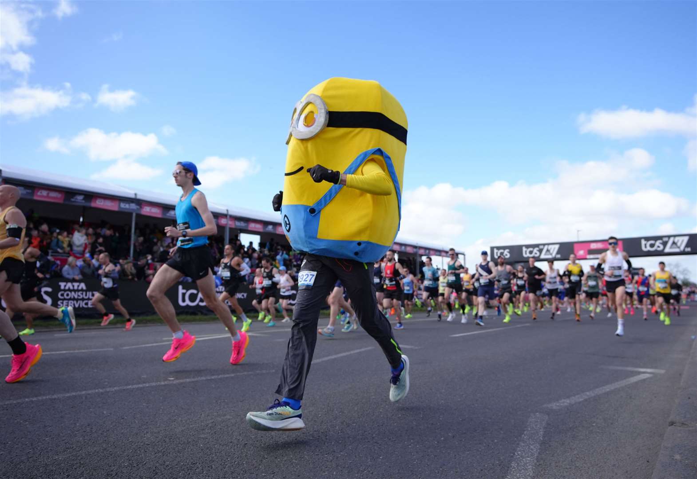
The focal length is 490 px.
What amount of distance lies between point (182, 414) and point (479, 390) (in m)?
2.56

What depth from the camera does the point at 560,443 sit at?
9.67 feet

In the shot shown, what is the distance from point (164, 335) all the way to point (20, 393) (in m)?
5.28

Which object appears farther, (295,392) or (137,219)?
(137,219)

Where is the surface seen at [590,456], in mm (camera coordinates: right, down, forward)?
(1355, 1216, 2748)

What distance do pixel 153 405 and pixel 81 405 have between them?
1.69 ft

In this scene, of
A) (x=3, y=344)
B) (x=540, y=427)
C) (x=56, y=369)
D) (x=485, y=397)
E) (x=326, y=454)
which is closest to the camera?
(x=326, y=454)

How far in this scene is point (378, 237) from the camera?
2965 mm

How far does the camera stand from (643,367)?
20.2ft

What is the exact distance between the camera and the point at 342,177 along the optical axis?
2678mm

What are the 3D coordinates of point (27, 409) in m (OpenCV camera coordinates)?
(-2.25, 1.19, 3.44)

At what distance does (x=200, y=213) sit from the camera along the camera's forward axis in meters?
5.12

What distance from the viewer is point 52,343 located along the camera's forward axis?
7793 mm

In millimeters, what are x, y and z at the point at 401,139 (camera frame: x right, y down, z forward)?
(343, -653, 3199)

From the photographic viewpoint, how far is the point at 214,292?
5.32m

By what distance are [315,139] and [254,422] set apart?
5.42 feet

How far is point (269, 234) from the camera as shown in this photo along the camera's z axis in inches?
1027

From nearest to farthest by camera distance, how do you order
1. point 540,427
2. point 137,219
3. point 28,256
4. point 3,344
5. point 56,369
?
point 540,427 < point 56,369 < point 3,344 < point 28,256 < point 137,219

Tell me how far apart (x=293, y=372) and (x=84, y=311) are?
12.6 meters

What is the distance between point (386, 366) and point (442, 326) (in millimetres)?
7342

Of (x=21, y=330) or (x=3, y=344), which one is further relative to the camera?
(x=21, y=330)

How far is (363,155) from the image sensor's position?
2.92m

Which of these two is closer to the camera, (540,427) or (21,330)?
(540,427)
